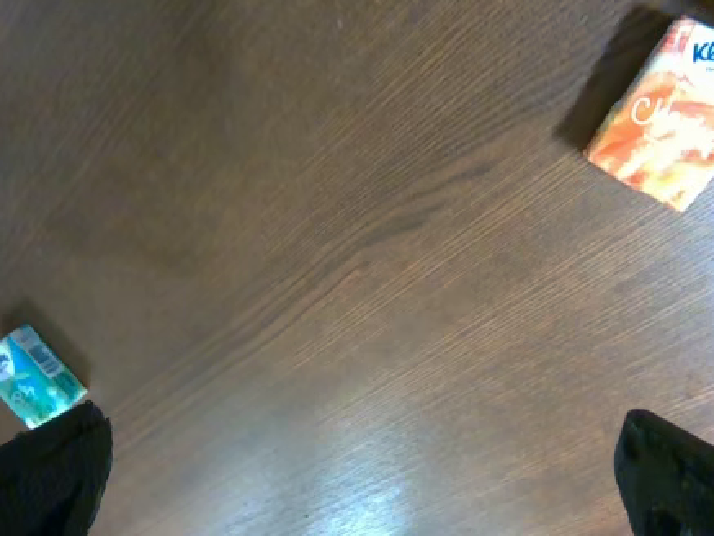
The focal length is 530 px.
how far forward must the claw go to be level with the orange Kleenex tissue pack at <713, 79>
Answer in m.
0.170

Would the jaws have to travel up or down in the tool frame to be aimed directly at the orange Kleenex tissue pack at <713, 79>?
up

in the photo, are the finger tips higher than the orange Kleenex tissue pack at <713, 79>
no

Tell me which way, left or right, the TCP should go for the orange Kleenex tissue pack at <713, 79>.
right

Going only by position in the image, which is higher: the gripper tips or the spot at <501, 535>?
the gripper tips

